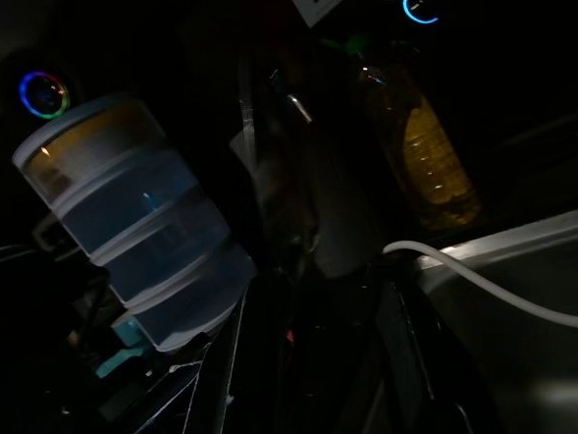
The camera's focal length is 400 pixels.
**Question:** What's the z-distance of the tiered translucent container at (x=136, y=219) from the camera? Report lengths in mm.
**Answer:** 606

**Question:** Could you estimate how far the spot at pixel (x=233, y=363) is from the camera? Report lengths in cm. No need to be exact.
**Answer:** 7

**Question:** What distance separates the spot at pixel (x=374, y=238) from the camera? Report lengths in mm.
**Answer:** 502

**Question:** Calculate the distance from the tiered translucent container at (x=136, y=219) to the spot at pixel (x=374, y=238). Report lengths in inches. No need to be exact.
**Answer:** 14

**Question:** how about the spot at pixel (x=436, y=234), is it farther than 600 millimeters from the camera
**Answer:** No.

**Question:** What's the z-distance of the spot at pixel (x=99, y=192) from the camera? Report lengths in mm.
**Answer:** 573

